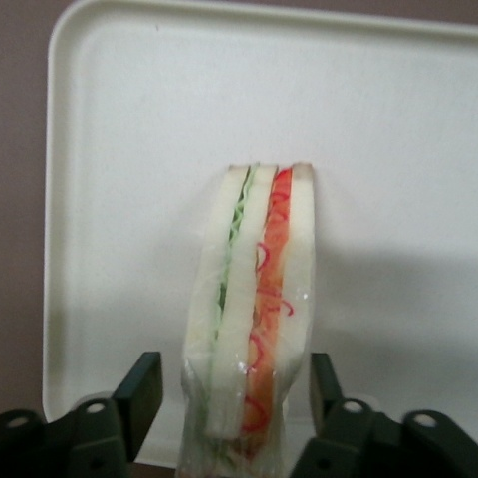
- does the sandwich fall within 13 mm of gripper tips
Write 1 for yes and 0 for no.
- 0
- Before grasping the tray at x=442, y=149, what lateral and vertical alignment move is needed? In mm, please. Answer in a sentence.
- The move is 107 mm to the right and 95 mm up.
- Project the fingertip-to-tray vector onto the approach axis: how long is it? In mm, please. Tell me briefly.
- Roughly 59 mm ahead of the tips.
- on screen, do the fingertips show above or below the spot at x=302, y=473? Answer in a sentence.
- The fingertips appear above the spot at x=302, y=473 in the photo.
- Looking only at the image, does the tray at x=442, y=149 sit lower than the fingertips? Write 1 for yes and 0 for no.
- 0.
